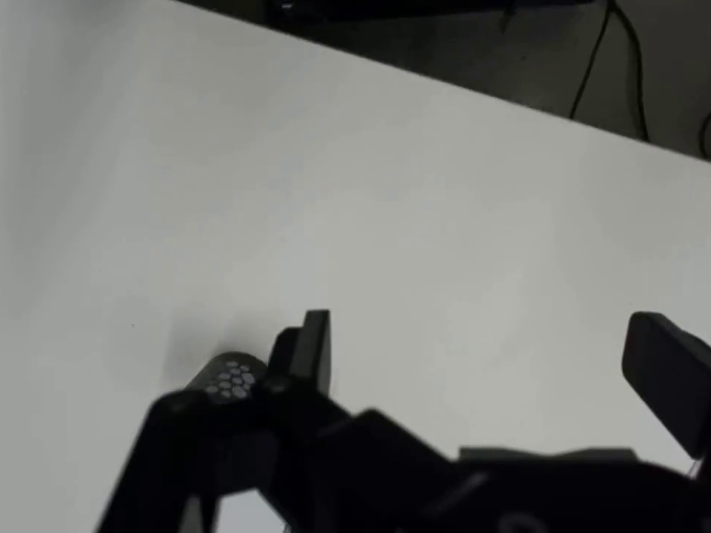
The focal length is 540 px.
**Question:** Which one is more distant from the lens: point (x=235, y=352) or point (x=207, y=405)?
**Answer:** point (x=235, y=352)

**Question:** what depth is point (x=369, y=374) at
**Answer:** ~20.2 inches

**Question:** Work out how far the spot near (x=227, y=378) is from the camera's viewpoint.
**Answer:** ~19.0 inches

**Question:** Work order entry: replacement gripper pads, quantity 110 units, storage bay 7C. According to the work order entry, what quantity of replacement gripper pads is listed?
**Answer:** The work order lists a quantity of 110 units.

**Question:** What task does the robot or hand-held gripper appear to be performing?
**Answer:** The gripper appears to be reaching toward or handling a dark object with a honeycomb pattern on the table.

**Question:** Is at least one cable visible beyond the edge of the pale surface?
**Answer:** Yes, at the upper right.

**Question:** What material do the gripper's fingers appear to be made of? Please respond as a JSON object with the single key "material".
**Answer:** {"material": "plastic"}

